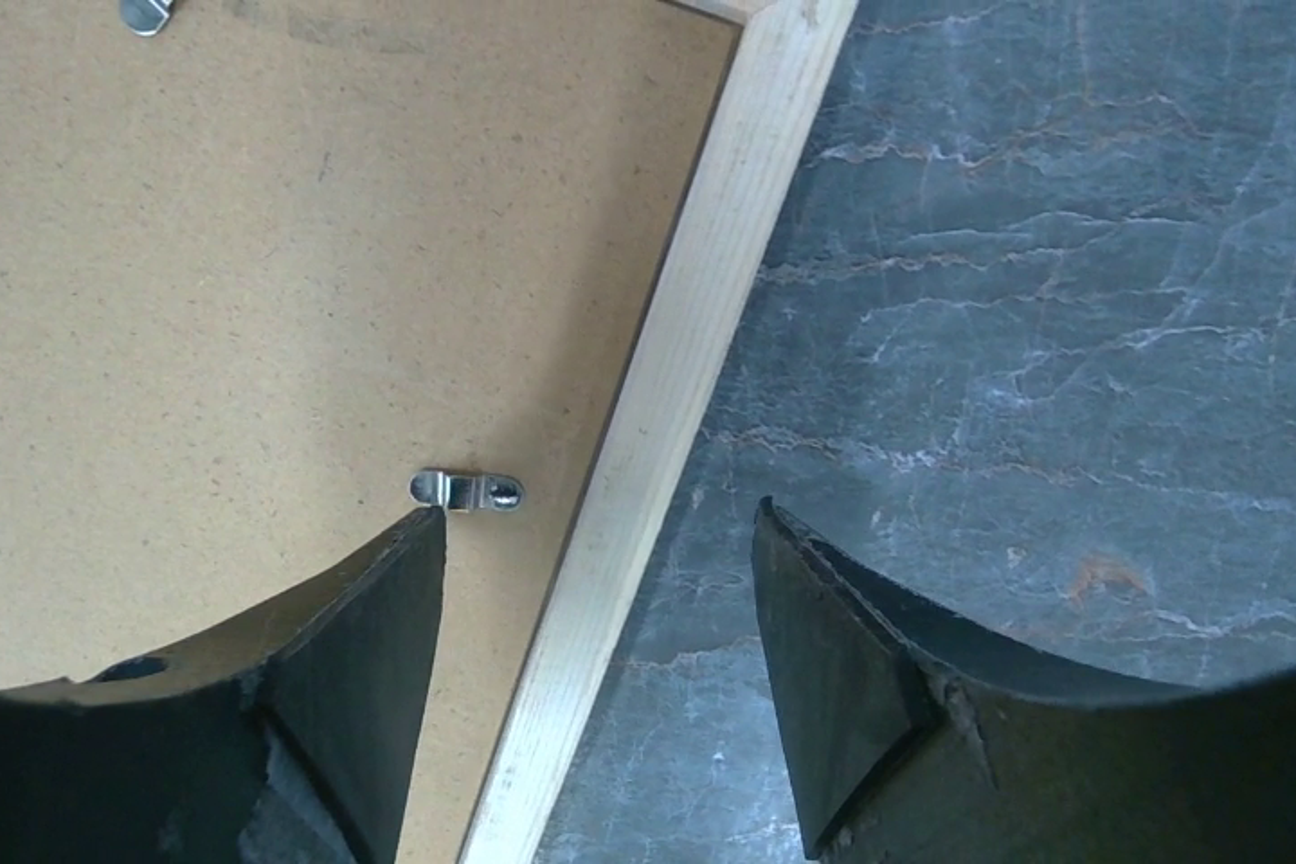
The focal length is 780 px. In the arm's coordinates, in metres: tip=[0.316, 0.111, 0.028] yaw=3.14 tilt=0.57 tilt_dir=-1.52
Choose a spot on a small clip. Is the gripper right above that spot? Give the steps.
Small clip: at (467, 486)
Where the gripper would land: (602, 484)
Error right in the image ≈ -0.029 m
Error up in the image ≈ -0.001 m
Image right, in the arm's axes = (cos(yaw), sin(yaw)) = (cos(3.14), sin(3.14)) = (-1.000, 0.002)
Image up, in the arm's axes = (-sin(yaw), cos(yaw)) = (-0.002, -1.000)
Move = error right * image right + error up * image up = -0.029 * (-1.000, 0.002) + (-0.001) * (-0.002, -1.000) = (0.029, 0.001) m
Target = tip + move = (0.316, 0.111) + (0.029, 0.001) = (0.345, 0.112) m
Length of the move = sqrt(0.029^2 + 0.001^2) = 0.029 m
Lined up (within 0.02 m)? 0.029 >= 0.02, so no
